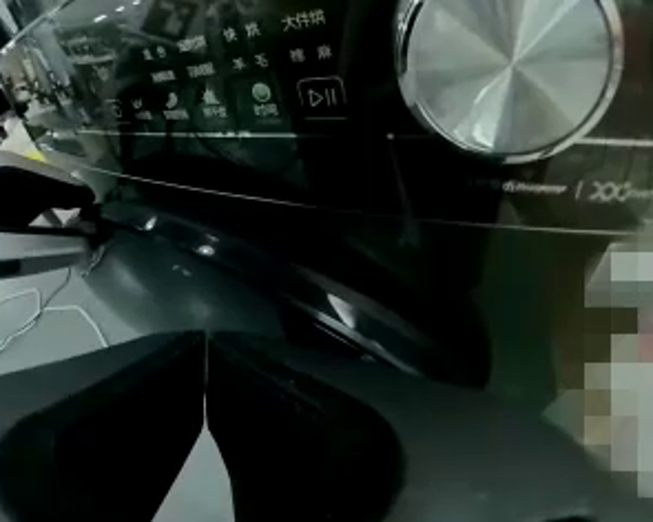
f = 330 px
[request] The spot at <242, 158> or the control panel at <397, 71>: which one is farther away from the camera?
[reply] spot at <242, 158>
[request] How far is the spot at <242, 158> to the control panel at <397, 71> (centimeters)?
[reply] 9.2
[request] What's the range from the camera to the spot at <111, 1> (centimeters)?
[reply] 10.3
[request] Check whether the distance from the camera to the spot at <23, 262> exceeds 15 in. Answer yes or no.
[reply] no
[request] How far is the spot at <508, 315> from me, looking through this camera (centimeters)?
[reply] 18.8
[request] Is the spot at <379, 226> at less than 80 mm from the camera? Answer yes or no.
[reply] no
